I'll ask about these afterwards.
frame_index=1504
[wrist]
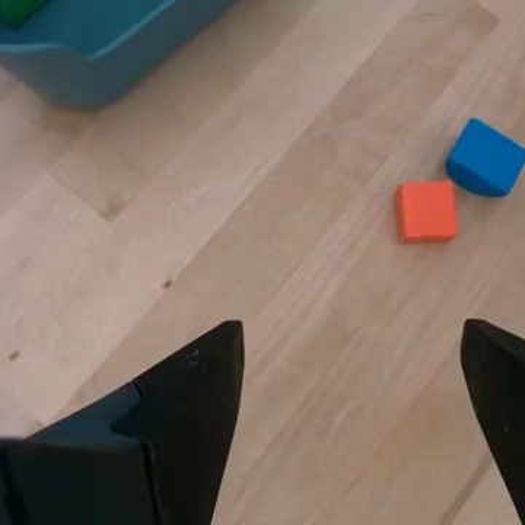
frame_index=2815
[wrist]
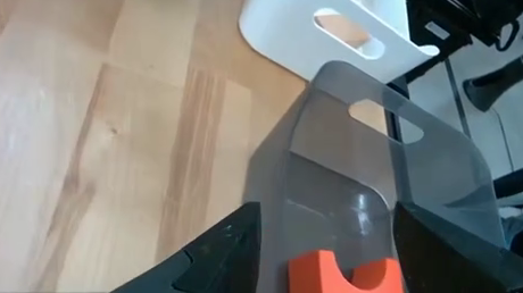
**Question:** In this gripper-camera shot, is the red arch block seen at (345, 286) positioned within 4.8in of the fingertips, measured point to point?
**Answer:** Yes.

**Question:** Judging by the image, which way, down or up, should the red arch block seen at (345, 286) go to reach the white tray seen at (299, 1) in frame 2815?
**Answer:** up

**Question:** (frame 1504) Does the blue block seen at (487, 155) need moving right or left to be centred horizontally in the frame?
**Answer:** left

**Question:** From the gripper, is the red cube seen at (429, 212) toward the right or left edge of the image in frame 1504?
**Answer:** right

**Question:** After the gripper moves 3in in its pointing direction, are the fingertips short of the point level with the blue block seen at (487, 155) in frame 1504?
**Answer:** Yes.

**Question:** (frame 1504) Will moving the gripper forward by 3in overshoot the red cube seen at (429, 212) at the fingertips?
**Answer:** No.

